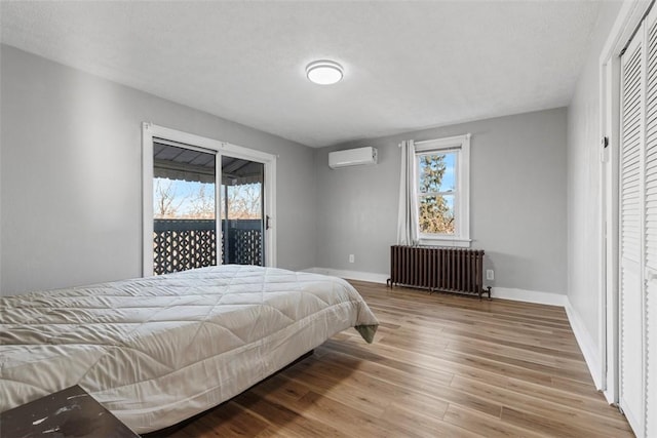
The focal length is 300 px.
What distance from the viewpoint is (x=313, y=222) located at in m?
5.72

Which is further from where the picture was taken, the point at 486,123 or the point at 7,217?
the point at 486,123

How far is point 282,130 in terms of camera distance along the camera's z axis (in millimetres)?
4629

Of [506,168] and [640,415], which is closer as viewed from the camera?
[640,415]

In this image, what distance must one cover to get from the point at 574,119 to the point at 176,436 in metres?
4.22

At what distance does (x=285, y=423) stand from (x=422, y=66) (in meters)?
2.86

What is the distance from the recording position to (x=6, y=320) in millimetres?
1453

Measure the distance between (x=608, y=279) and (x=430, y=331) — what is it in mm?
1473

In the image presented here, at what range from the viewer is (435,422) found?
161 cm

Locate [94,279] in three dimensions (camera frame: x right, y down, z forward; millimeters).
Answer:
(-2187, 567, 2820)

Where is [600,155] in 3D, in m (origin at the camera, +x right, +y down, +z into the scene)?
(1.72, -0.40, 1.91)

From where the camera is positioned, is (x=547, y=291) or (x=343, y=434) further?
(x=547, y=291)

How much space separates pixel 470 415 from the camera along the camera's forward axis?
1.66 meters

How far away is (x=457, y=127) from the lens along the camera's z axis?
4.35m

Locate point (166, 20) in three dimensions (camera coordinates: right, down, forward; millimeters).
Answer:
(-1095, -1349, 2039)

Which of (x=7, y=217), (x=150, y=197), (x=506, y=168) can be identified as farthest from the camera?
(x=506, y=168)

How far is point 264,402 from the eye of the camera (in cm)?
179

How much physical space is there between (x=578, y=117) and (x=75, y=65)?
181 inches

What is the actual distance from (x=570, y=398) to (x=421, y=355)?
0.92 metres

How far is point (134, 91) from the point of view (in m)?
3.11

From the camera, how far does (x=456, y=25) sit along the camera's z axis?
6.91ft

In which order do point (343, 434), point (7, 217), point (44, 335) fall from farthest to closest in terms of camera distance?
point (7, 217), point (343, 434), point (44, 335)

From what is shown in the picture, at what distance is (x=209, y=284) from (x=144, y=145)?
1945 millimetres
